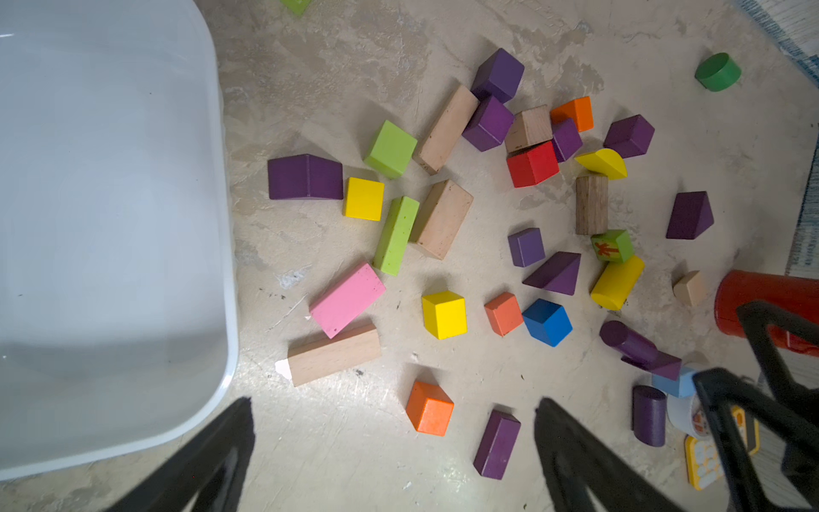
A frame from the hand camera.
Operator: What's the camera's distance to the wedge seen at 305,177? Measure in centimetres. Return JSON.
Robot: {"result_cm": 20.6}
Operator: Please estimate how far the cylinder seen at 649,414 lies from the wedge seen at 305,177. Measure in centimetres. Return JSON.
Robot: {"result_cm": 46.1}
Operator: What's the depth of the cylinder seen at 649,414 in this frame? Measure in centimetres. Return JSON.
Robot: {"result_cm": 34.5}
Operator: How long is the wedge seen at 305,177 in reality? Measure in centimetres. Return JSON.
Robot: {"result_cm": 5.5}
